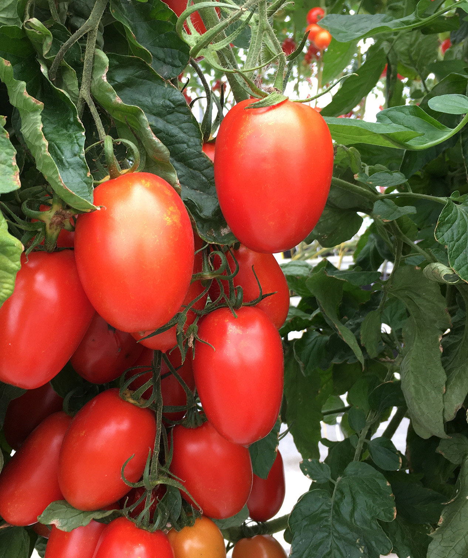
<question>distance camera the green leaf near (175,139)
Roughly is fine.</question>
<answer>~15 inches</answer>
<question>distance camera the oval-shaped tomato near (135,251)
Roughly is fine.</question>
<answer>~13 inches</answer>
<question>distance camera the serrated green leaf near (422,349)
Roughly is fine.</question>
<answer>~20 inches</answer>
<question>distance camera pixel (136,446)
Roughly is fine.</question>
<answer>~17 inches</answer>
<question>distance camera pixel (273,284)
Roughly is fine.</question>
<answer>~17 inches</answer>
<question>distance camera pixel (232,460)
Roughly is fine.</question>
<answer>~18 inches</answer>
